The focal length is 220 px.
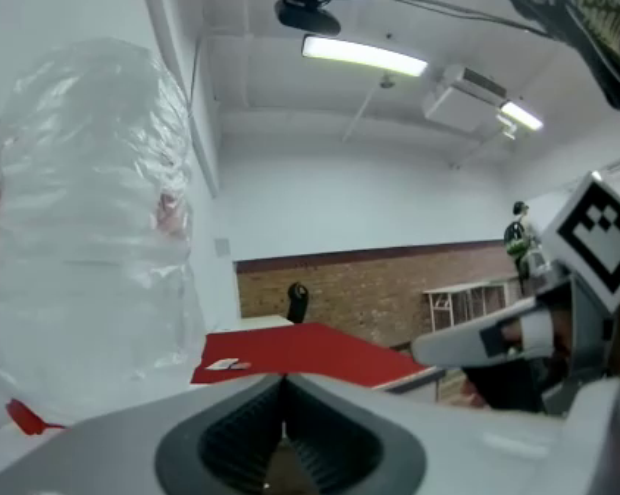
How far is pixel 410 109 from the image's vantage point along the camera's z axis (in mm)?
2421

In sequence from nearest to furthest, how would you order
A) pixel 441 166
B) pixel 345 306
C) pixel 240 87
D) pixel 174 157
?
pixel 174 157, pixel 240 87, pixel 345 306, pixel 441 166

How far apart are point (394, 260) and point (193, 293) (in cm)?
267.2

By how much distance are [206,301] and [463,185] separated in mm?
3690

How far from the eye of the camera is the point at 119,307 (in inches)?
4.82

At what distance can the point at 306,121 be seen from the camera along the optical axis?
91.53 inches

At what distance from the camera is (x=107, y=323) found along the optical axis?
11.3 centimetres

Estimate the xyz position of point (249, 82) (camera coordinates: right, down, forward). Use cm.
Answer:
(-51.1, -155.1, 177.9)

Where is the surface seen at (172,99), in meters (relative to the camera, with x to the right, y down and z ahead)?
(-0.146, -0.172, 0.196)

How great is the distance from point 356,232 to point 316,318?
1.017 metres

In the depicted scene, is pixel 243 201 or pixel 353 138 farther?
pixel 353 138

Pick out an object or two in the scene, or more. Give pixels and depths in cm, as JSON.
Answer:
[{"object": "bottle", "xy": [88, 228], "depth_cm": 11.1}]

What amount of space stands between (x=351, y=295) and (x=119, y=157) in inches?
96.01

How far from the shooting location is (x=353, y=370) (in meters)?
0.537

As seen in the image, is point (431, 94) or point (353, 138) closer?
point (431, 94)

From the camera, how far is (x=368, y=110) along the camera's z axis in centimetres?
241.3

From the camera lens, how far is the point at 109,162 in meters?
0.129

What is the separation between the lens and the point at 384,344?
2.417m
